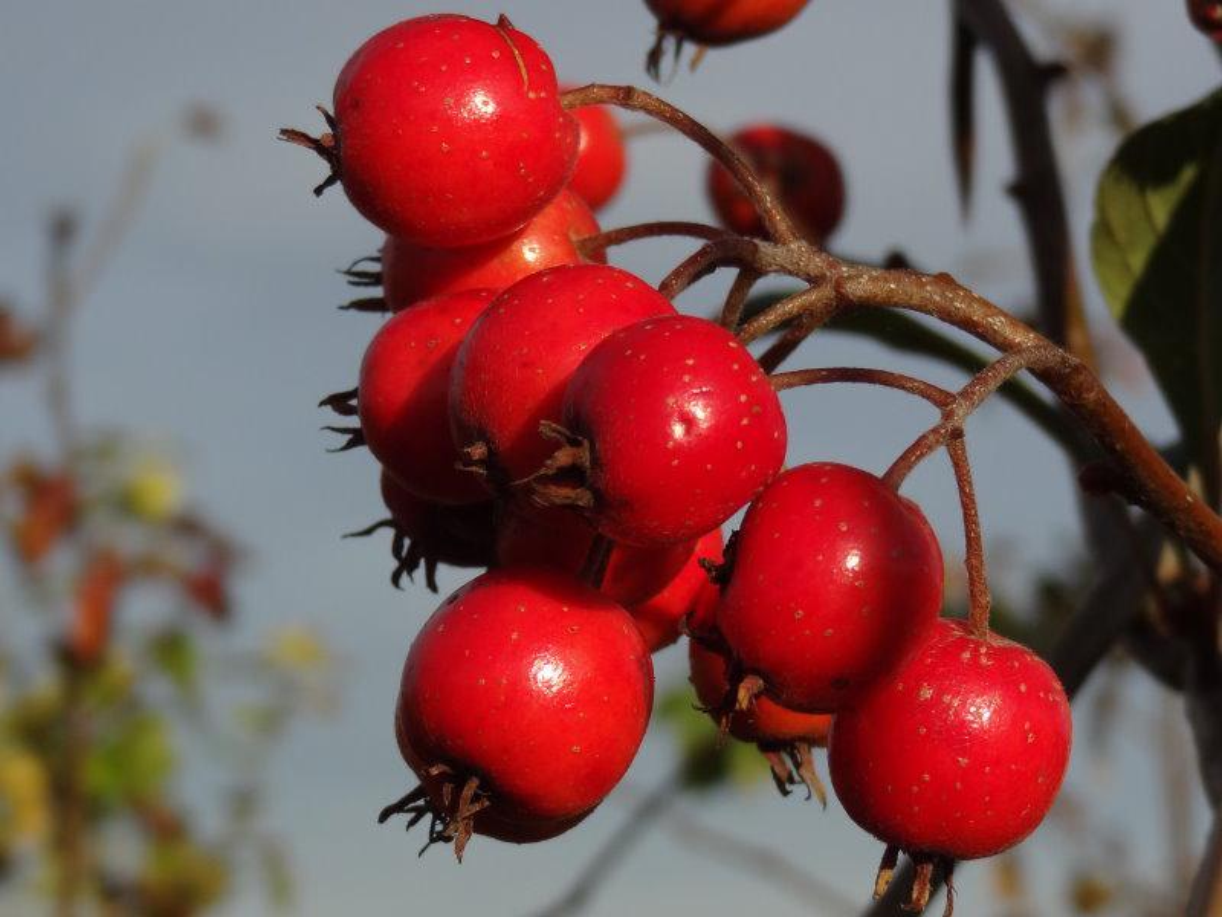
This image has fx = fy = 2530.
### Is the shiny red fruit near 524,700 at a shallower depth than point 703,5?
Yes

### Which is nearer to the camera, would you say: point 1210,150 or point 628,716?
Point 628,716

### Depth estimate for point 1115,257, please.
21.1 centimeters

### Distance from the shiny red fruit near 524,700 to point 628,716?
0.7 centimeters

